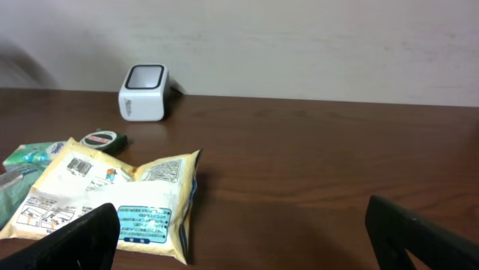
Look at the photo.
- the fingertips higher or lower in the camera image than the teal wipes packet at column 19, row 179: lower
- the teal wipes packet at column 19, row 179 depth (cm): 29.4
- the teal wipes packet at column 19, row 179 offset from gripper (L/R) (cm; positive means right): -26.8
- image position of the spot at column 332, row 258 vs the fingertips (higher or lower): lower
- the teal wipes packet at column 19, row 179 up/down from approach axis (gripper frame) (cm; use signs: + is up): -10.2
